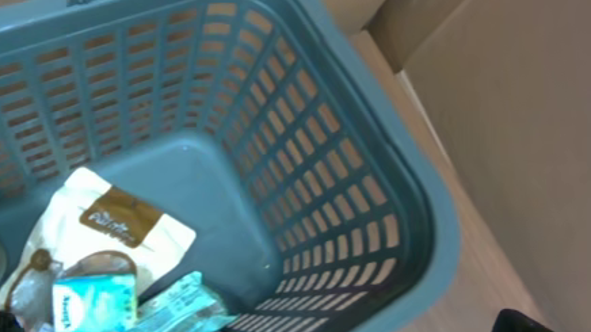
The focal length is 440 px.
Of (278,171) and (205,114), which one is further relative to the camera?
(205,114)

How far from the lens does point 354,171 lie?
14.59 inches

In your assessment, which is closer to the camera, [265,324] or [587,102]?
[265,324]

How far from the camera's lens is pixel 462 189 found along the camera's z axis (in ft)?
2.35

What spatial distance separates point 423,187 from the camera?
0.32m

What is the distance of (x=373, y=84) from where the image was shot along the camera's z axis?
1.111 feet

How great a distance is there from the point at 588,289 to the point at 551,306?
0.07 meters

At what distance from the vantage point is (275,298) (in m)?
0.47

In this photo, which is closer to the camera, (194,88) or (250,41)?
(250,41)

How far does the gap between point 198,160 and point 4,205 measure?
221 mm

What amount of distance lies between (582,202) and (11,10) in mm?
648

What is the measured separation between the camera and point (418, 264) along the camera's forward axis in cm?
31.2

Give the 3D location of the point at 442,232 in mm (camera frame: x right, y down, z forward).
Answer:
(99, 46, 313)

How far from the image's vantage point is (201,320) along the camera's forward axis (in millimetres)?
422

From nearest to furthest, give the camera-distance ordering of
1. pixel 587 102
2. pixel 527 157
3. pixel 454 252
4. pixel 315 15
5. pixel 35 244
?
pixel 454 252
pixel 315 15
pixel 35 244
pixel 587 102
pixel 527 157

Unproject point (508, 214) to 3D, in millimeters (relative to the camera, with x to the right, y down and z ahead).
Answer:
(312, 73, 688)

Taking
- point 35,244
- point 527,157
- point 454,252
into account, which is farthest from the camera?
point 527,157

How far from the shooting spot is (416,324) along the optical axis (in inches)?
23.48

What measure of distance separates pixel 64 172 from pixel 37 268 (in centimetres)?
10.5

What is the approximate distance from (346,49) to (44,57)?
8.89 inches

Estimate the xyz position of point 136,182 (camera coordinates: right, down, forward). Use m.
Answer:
(-0.187, 0.019, 0.499)

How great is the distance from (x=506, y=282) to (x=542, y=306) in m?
0.06

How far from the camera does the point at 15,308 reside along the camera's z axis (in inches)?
15.64
